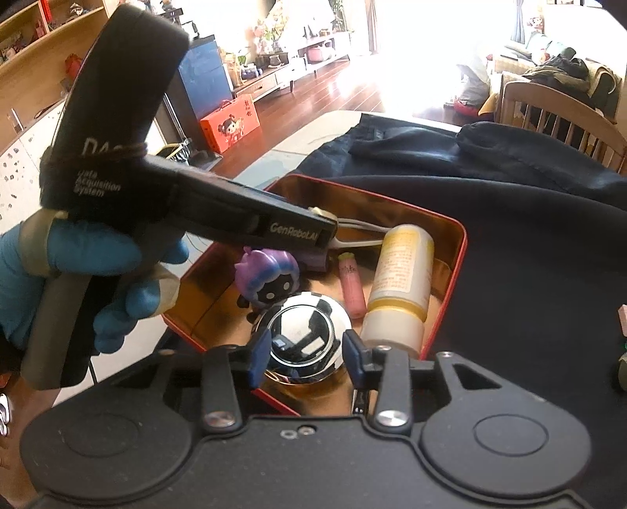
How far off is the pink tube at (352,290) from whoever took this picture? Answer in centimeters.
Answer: 22.9 cm.
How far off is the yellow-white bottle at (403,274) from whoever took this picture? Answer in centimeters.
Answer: 19.7 cm.
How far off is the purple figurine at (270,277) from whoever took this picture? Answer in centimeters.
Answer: 21.7 cm.
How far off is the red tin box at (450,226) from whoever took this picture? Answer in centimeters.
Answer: 21.1 cm.
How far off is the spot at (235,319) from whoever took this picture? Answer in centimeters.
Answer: 25.1 cm.
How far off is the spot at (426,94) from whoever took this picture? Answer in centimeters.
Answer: 236.7 cm.
